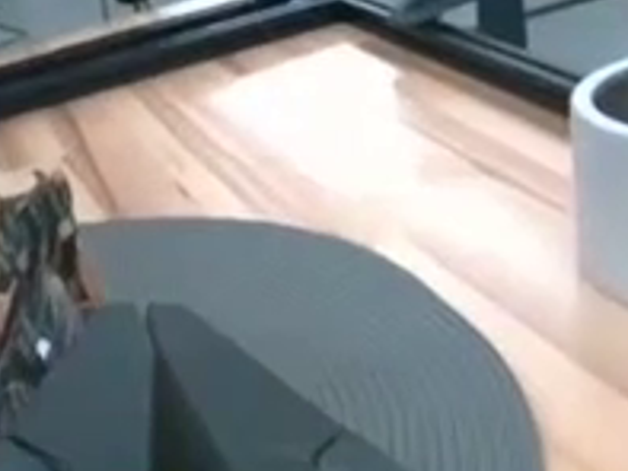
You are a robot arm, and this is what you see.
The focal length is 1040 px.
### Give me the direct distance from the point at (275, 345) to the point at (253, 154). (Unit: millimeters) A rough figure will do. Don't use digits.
Two hundred five millimetres

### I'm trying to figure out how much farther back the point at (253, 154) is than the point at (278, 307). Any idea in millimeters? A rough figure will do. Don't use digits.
One hundred fifty-four millimetres

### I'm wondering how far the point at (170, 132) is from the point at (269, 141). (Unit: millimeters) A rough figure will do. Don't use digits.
Seventy-five millimetres

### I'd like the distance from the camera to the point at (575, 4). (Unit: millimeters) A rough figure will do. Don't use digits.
Three thousand four hundred thirty-eight millimetres

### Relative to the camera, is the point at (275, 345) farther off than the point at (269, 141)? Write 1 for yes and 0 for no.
0

